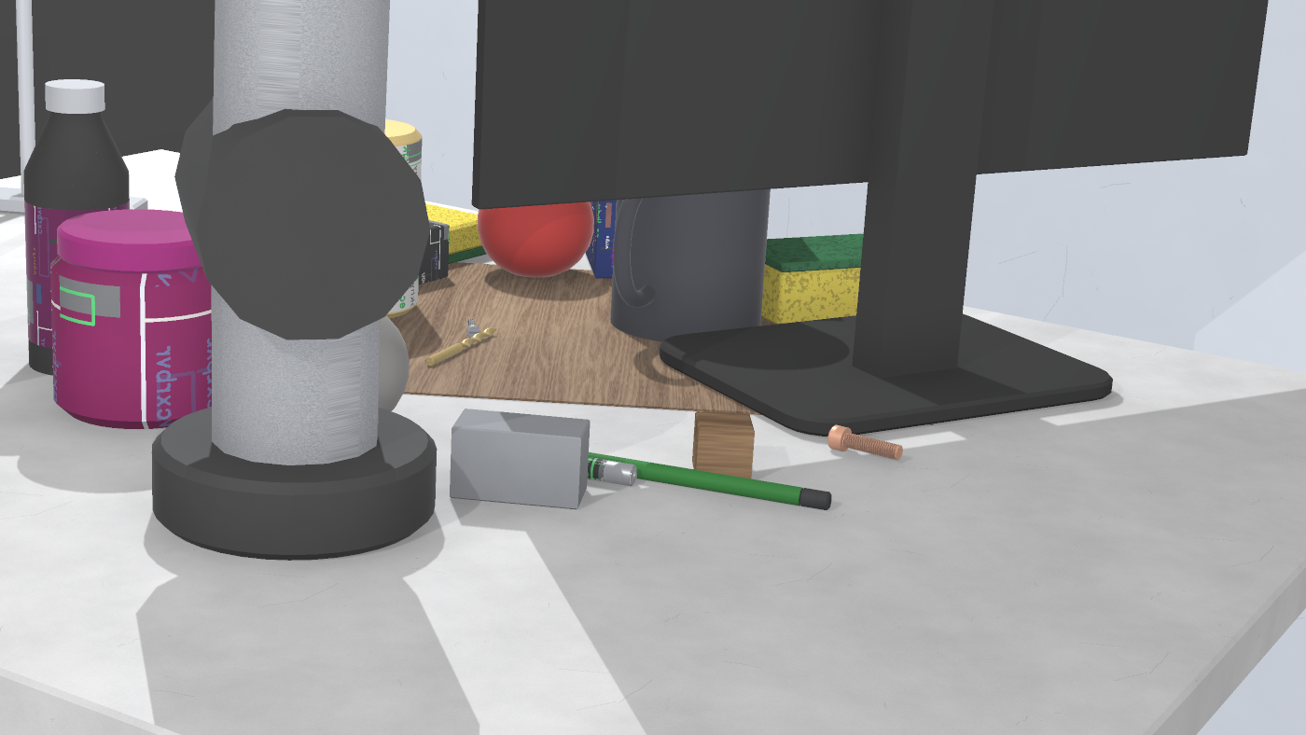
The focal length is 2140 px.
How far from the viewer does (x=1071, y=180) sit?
5.122ft

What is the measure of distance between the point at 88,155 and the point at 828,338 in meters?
0.43

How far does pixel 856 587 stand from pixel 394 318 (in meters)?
0.45

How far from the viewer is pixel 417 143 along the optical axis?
4.145 feet

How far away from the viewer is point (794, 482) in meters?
1.04

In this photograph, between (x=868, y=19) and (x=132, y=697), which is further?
(x=868, y=19)

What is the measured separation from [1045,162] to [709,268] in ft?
0.67

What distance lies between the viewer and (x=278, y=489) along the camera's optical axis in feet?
2.95

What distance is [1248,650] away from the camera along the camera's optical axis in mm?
911

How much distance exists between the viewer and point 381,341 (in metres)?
1.05

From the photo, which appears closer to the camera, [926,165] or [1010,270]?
[926,165]

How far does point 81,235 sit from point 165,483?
18.2 centimetres

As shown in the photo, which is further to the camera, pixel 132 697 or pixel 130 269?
pixel 130 269

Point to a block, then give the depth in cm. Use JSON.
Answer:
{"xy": [723, 443], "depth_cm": 103.2}

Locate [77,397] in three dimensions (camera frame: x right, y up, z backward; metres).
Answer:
(-0.284, -0.015, -1.060)

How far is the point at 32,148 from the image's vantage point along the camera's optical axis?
1.49m

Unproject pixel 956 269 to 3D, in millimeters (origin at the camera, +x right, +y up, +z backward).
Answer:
(169, 55, -1190)

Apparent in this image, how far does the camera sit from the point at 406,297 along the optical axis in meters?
1.28
